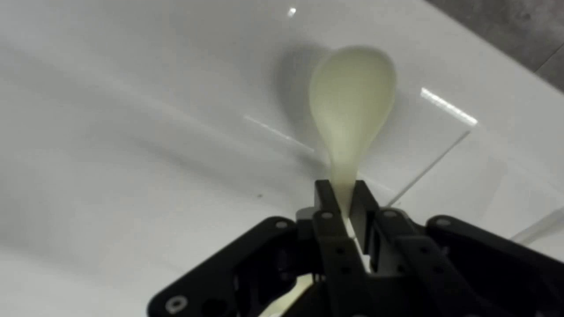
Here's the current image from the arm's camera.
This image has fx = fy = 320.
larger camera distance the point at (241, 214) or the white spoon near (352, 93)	the point at (241, 214)
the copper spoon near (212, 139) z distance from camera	no copper spoon in this image
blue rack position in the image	no blue rack in view
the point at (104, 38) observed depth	0.159 m
